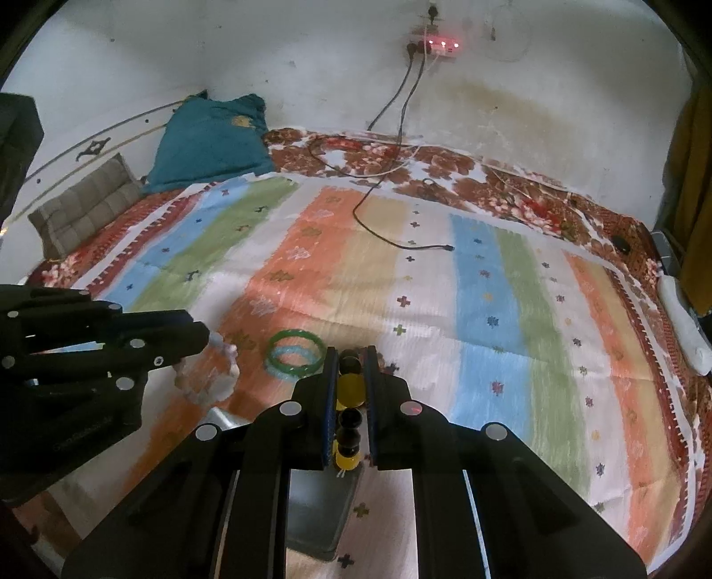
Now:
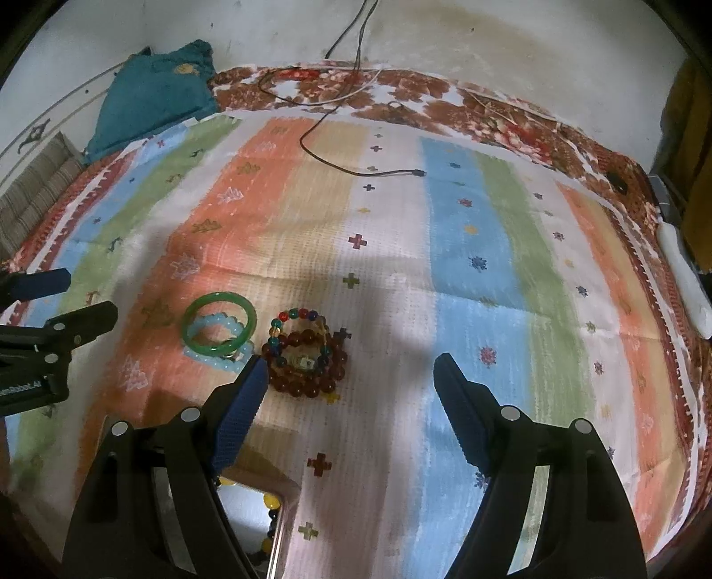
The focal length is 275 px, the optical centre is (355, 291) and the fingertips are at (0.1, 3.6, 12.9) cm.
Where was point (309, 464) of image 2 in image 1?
[365, 458]
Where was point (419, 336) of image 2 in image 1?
[448, 372]
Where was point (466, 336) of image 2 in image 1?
[481, 373]
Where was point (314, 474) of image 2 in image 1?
[369, 466]
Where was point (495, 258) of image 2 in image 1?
[506, 318]
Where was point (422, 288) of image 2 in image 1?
[451, 338]
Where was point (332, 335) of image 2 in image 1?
[384, 368]
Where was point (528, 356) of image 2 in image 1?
[528, 391]
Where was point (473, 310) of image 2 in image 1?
[488, 355]
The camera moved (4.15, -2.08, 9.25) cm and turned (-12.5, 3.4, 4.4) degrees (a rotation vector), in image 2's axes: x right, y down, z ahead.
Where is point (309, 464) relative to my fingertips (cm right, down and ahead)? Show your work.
Match in image 1: (365, 458)
Lens distortion: large, but it has little effect on this depth
Without the rotation = (365, 458) rotated by (12.5, -3.4, -4.4) degrees = (358, 384)
Shift in y = 384 − 464 = -80 px
Pixels from centre = 384 − 291 = 93 px
Depth = (focal length × move down − pixels from centre × move ahead) / shift = (275 × (-2.08) − 93 × 9.25) / (-80) = (-572 − 860.25) / (-80) = -1432.25 / (-80) = 17.9 cm
Right of the camera ≈ -3.6 cm
Down from the camera ≈ 13.3 cm
From the fingertips = (right, down, depth) − fingertips = (-3.6, 13.3, 17.9) − (0.1, 3.6, 12.9) = (-3.7, 9.7, 5.0) cm
Between the fingers? no
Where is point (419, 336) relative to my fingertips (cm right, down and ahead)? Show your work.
Match in image 1: (448, 372)
Lens distortion: too large to triangulate
Depth by eye ≈ 23.9 cm
Right of the camera ≈ 5.7 cm
Down from the camera ≈ 4.0 cm
From the fingertips = (right, down, depth) − fingertips = (5.7, 4.0, 23.9) − (0.1, 3.6, 12.9) = (5.6, 0.4, 11.0) cm
Between the fingers? no
